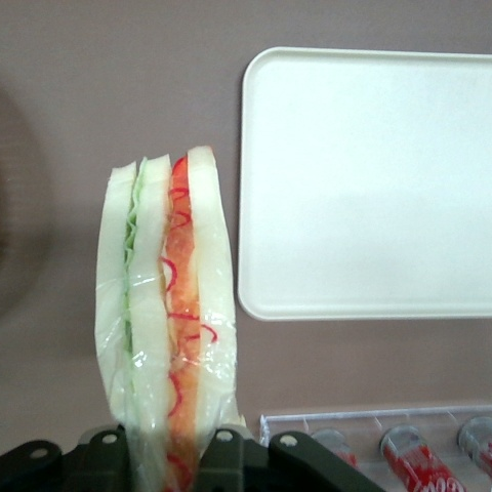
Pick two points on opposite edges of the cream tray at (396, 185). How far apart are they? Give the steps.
Real size ≈ 27.1 cm
Edges: (393, 52), (393, 319)
Size in pixels = 319 - 52 = 267 px
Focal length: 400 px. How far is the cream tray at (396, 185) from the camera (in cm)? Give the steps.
Depth = focal length * real size / size in pixels = 400 * 27.1 / 267 = 40.6 cm
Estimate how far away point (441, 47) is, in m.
0.38
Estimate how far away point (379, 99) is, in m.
0.38
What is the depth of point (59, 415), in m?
0.44
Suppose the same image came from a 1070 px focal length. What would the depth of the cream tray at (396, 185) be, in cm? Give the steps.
Depth = focal length * real size / size in pixels = 1070 * 27.1 / 267 = 108.6 cm
